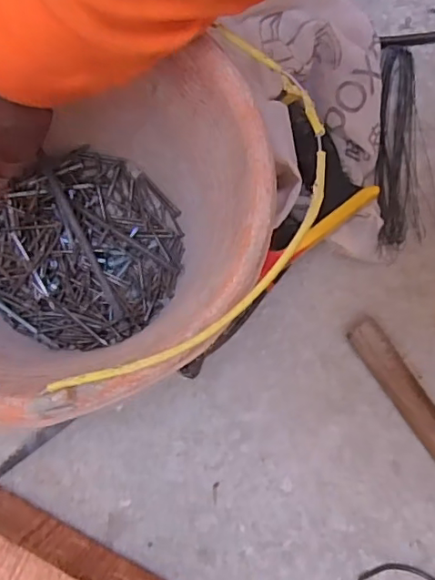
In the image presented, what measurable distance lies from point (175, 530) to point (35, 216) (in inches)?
11.48

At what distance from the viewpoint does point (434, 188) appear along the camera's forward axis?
51.5 centimetres

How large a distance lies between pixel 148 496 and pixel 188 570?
6.5 centimetres

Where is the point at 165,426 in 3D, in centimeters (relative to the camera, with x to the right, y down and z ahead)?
(-4.2, 11.7, 48.4)

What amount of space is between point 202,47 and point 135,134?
150 millimetres

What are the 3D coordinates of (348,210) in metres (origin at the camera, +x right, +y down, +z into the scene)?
(0.112, -0.067, 0.461)

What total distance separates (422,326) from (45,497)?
14.02 inches

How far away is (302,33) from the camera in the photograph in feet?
1.51

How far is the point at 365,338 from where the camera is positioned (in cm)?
47.1

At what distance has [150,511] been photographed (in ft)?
1.53

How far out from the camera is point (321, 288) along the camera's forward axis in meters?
0.51

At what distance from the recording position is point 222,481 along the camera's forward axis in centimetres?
46.9

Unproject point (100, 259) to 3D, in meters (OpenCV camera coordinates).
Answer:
(-0.100, -0.027, 0.497)

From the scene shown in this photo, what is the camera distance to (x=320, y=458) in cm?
46.8

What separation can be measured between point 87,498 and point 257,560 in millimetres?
148

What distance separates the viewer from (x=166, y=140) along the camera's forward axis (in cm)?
45.0

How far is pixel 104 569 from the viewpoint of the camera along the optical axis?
1.388ft
